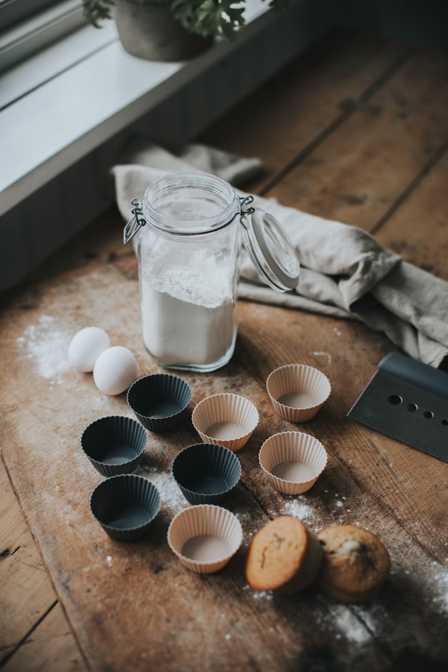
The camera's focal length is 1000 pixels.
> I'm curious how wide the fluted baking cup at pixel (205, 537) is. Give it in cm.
Around 6.5 centimeters, I'd say.
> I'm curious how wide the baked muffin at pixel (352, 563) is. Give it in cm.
Around 6.7 centimeters, I'd say.
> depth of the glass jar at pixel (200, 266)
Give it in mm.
It's 989 millimeters away.
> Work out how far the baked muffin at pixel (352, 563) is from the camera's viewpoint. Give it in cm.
Maybe 83.1 centimeters.
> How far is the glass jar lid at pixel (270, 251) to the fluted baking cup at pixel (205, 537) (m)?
0.284 meters
